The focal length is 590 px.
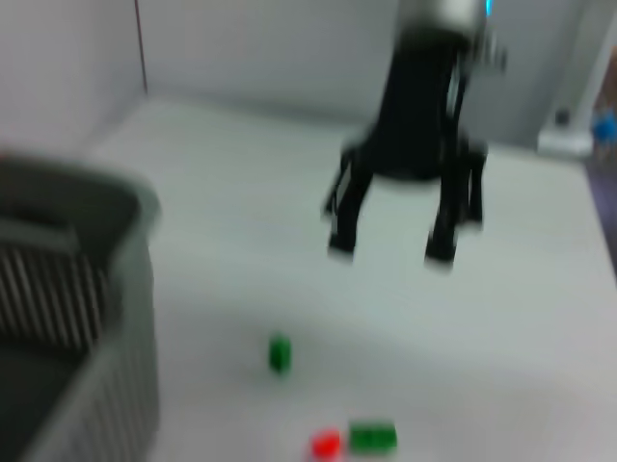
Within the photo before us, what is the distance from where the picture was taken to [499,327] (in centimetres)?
51.4

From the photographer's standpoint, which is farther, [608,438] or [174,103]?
[174,103]

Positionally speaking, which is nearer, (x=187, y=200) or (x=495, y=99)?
(x=187, y=200)

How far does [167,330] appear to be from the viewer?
48.7 centimetres

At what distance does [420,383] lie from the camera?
46.0 centimetres

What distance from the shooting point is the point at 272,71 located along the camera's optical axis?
2.497ft

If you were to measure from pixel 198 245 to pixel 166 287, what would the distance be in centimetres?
6.5

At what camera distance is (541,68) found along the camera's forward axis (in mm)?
715

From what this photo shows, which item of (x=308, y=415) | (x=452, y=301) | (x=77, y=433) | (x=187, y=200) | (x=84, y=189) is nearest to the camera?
(x=77, y=433)

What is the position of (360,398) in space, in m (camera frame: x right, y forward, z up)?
(0.044, 0.445, -0.124)

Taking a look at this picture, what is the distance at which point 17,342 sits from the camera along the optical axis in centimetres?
42.9

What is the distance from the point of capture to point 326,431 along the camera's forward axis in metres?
0.42

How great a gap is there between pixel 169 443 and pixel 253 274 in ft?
0.60

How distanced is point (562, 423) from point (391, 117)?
0.28 m

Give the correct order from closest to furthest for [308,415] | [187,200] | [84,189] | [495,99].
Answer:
[84,189] → [308,415] → [187,200] → [495,99]

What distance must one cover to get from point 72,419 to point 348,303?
0.31 m

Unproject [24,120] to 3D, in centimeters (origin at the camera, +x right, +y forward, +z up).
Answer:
(-26.6, 56.9, 11.0)

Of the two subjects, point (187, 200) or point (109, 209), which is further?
point (187, 200)

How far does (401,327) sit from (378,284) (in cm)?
5.5

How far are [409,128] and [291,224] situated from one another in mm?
321

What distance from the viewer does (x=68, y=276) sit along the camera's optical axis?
37.9cm

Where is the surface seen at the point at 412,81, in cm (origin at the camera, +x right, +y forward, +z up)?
(5.6, 30.1, 7.8)

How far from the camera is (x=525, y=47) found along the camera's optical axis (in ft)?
2.30
